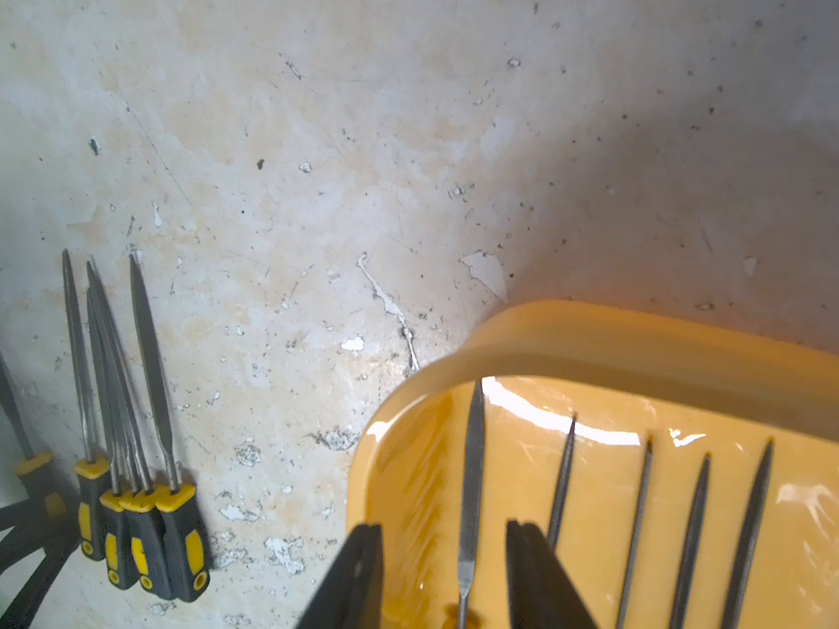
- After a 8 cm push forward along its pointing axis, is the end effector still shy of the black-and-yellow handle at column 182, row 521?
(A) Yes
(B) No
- A
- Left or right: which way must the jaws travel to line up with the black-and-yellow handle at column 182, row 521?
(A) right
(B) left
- B
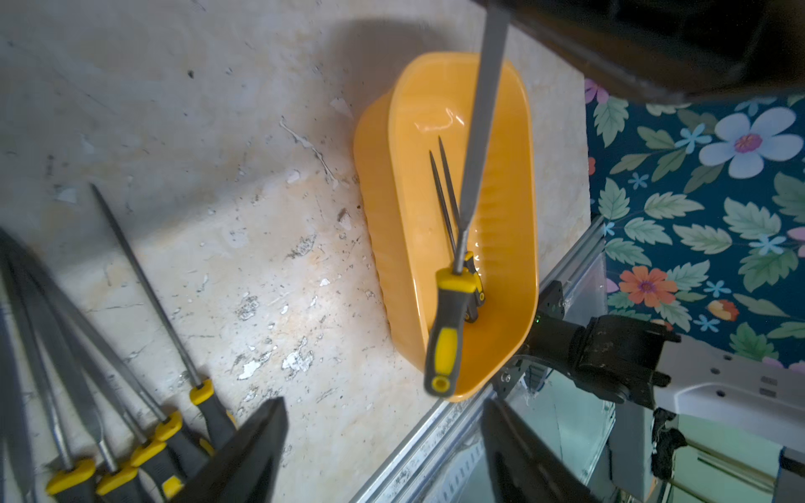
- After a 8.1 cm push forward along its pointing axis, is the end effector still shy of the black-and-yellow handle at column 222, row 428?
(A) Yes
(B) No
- B
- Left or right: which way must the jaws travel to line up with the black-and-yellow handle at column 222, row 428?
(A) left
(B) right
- A
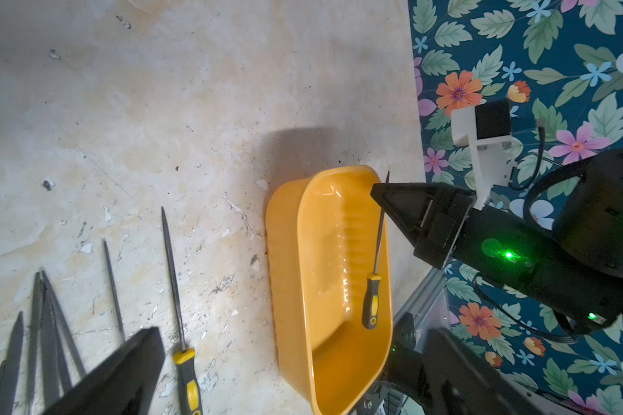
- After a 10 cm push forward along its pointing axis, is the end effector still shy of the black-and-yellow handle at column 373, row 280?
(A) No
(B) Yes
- B
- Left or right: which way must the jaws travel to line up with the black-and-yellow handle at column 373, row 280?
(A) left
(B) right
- B
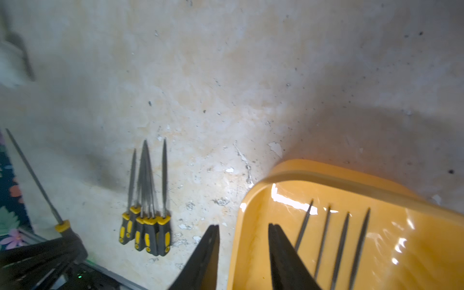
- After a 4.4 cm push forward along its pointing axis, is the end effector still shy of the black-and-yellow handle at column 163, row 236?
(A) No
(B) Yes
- B
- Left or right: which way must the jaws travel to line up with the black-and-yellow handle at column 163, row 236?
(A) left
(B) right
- A
